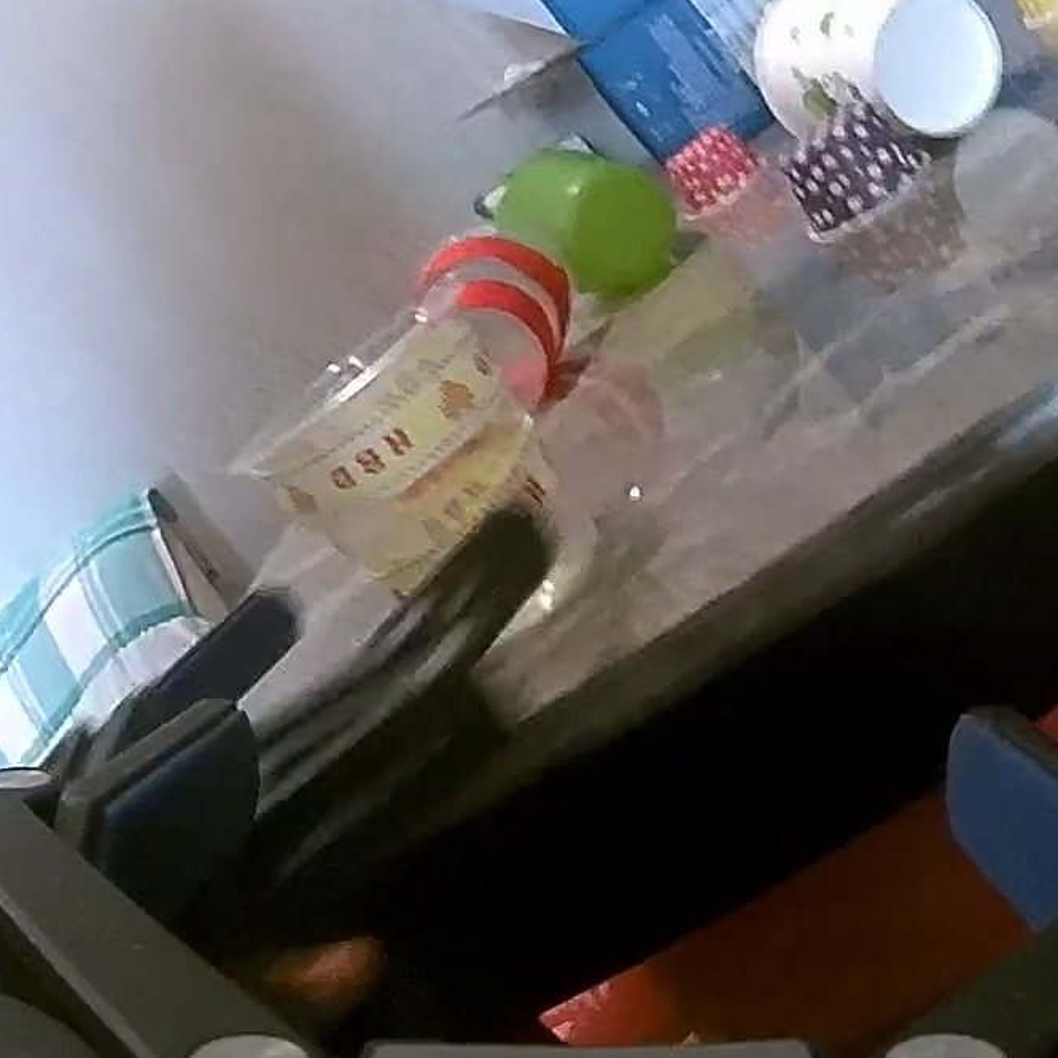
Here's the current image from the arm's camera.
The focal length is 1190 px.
Q: Picture a shutter sliding up over the image from the bottom. Which gets covered first: the green cup seen at (605, 218) or the white paper cup seen at (923, 53)?
A: the green cup
Q: In a mirrored copy of the camera image, which side of the white paper cup seen at (923, 53) would the green cup seen at (605, 218) appear on: right or left?
A: right
Q: Pulling a string tight with the green cup seen at (605, 218) as the anchor and the white paper cup seen at (923, 53) as the far end, which way does it stretch in the image, right or left?
A: right
